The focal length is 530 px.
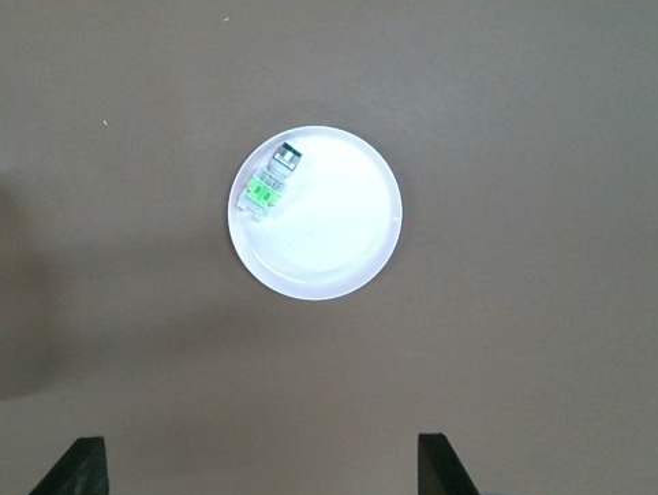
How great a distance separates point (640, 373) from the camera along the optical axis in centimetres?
63.0

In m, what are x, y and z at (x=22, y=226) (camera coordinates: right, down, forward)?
(-0.337, -0.023, 0.560)

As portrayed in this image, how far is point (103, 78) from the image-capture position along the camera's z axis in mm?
542

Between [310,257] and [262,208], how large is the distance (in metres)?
0.079

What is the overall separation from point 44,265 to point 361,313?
358 millimetres

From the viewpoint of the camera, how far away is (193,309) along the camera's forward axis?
23.06 inches

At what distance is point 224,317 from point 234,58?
0.281 metres

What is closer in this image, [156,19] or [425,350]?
[156,19]

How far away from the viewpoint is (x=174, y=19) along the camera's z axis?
53.8 cm

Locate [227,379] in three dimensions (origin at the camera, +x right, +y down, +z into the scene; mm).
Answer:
(-117, 152, 601)

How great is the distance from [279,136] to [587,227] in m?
0.354

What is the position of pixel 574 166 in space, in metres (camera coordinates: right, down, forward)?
(0.265, -0.088, 0.587)

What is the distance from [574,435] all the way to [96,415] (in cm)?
56.3

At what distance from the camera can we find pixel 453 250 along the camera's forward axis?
1.949 feet

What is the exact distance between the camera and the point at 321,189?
572 millimetres

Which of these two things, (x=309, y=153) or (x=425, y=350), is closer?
(x=309, y=153)

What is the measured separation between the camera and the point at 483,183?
584mm

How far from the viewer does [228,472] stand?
61.8 cm

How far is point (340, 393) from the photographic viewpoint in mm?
611

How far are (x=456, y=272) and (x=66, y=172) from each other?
442mm
